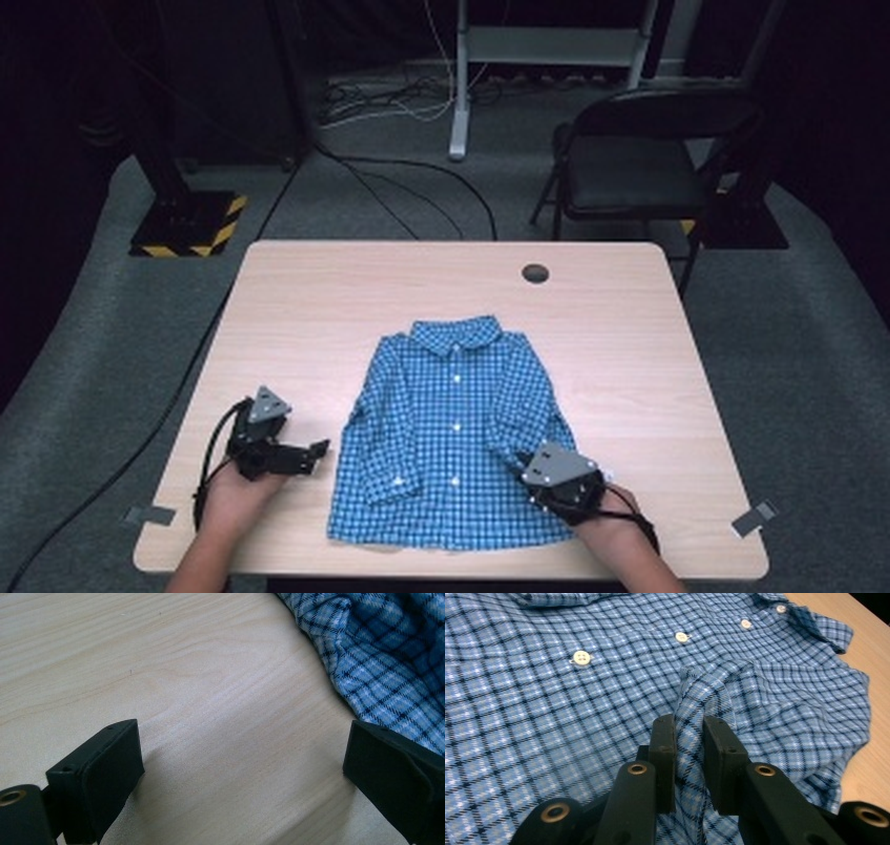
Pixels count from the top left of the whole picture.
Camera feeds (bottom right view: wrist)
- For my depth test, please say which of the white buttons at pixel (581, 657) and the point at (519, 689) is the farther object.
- The white buttons at pixel (581, 657).
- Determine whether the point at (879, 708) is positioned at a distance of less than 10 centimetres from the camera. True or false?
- False.
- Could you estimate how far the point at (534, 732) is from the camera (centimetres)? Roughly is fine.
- 12 centimetres.
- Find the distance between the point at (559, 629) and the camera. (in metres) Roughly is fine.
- 0.15 metres.
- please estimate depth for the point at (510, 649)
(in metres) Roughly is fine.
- 0.14 metres.
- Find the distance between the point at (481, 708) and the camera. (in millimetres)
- 115 millimetres.
